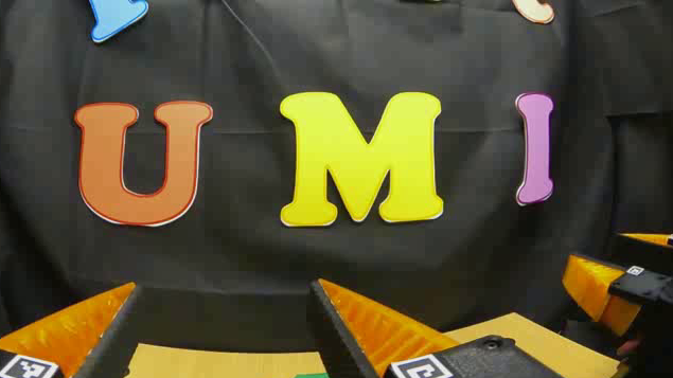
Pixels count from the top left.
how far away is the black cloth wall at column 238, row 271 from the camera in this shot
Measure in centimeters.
Looks like 61.9 cm.
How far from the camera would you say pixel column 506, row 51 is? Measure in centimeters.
Depth: 73.7 cm.
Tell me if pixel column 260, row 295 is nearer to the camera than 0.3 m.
no
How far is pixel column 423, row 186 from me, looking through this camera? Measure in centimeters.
I'd say 68.3 cm.
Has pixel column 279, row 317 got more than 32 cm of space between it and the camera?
yes
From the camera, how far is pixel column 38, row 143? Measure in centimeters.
50.4 cm from the camera.
